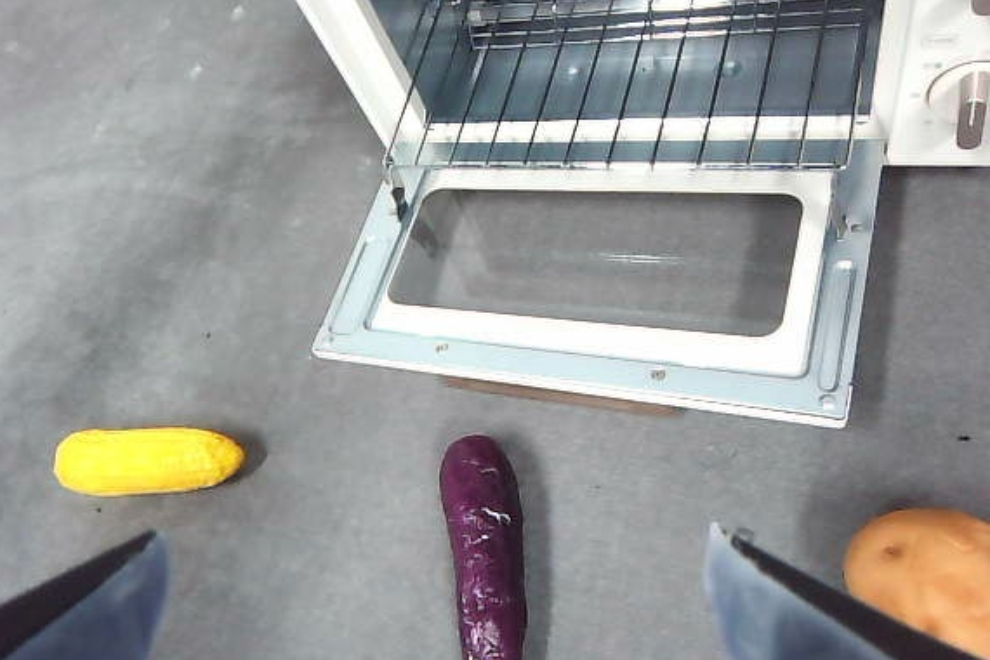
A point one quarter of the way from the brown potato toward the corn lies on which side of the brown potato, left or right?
left
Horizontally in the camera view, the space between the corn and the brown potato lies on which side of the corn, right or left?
right
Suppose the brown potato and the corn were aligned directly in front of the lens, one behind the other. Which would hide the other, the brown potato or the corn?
the brown potato
